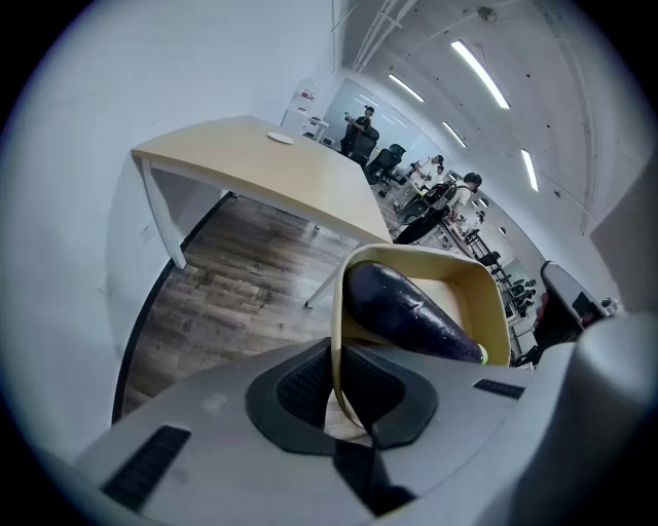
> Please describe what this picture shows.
A gripper holds a pale yellow container with an eggplant inside it, with a table and several people visible in the room beyond.
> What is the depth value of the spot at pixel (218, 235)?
I'd say 1.004 m.
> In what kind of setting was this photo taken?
It was taken indoors, in an office-like room with white walls and a wood-look floor.
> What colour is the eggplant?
Dark purple
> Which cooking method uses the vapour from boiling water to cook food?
Steaming
